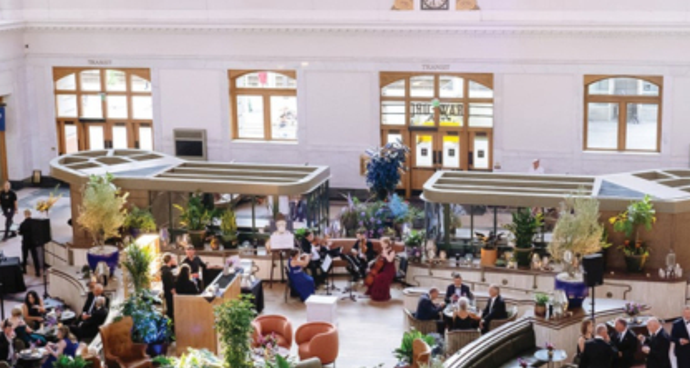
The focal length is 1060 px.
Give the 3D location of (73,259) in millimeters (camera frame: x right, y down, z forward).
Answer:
(-4879, 1351, 19226)

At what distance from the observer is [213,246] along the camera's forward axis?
18.9 meters

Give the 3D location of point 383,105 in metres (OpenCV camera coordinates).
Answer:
(0.91, -1.85, 24.65)

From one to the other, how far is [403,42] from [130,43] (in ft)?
22.2

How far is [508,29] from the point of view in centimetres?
2310

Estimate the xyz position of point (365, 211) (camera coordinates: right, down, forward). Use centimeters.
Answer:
(39, 51, 1970)

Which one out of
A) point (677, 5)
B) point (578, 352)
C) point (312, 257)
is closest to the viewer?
point (578, 352)

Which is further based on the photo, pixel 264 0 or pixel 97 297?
pixel 264 0

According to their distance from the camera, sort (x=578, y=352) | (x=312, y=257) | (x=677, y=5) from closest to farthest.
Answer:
(x=578, y=352) < (x=312, y=257) < (x=677, y=5)

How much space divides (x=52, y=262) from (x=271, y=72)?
7748 mm

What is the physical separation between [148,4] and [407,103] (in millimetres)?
6663

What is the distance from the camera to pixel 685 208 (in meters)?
16.7

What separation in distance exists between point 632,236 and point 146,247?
7.72 metres

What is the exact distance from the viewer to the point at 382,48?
24.0 metres

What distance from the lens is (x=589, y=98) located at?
2334 centimetres

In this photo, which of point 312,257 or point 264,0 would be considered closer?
point 312,257

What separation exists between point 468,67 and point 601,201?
7391 millimetres

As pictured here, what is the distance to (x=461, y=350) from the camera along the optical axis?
524 inches

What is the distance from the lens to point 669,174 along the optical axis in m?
18.7

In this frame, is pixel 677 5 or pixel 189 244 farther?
pixel 677 5

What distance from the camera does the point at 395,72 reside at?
24.3m

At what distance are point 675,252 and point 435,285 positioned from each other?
3937mm

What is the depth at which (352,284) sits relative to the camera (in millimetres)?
17911
